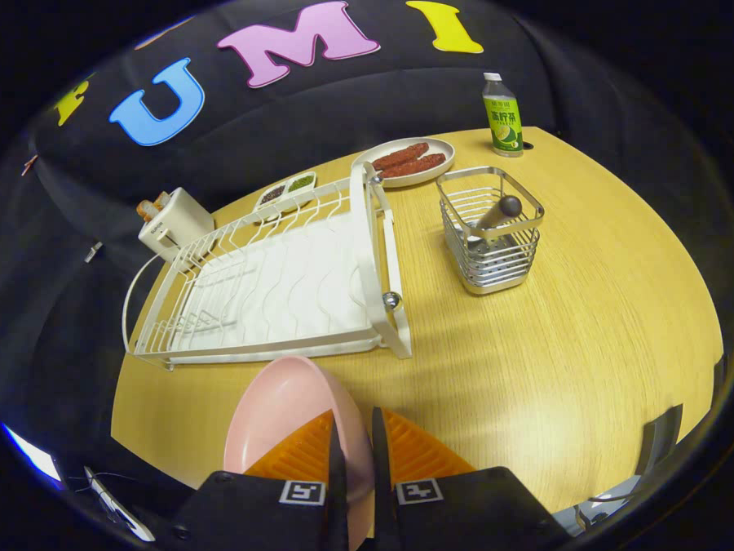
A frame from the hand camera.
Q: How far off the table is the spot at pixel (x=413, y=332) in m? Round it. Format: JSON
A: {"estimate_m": 0.00}
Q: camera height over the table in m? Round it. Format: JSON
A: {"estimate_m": 0.23}
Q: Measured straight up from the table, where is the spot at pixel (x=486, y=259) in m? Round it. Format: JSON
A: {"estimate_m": 0.05}
